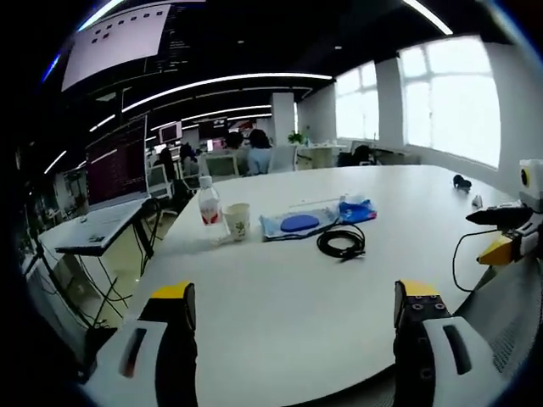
teleop here, will the cup fit between the pads at 0.09 meters open? (Y/N)
Answer: Y.
How far apart are the cup located at column 236, row 214 and the plastic bottle located at column 208, row 199 in real space, point to point?
Answer: I'd say 0.078 meters.
